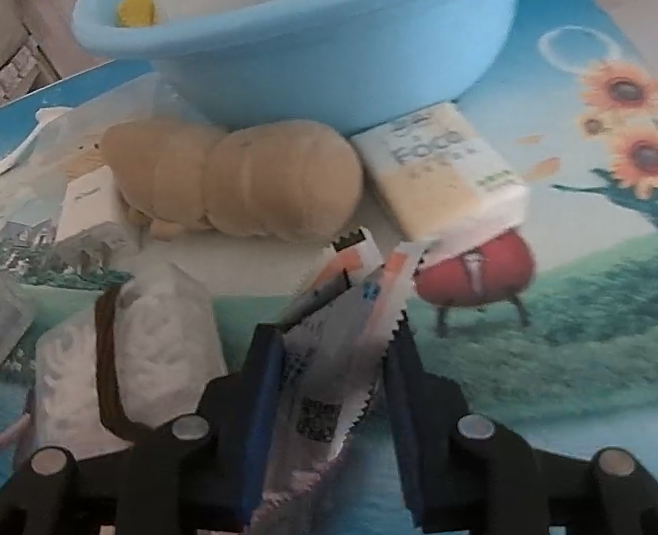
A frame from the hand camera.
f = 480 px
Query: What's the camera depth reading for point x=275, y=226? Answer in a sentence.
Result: Along the camera's viewing axis, point x=275, y=226 is 16.2 centimetres out.
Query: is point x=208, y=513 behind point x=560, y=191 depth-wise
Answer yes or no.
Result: No
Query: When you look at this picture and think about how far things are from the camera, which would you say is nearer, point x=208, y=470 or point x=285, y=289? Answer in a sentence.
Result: Weighing point x=208, y=470 against point x=285, y=289 for camera distance, the nearer is point x=208, y=470.
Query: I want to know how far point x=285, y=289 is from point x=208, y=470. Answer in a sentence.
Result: The distance separating point x=285, y=289 and point x=208, y=470 is roughly 10.8 centimetres.
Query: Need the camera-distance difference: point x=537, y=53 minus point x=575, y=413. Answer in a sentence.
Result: Along the optical axis, point x=537, y=53 lies beyond point x=575, y=413 by 8.9 centimetres.
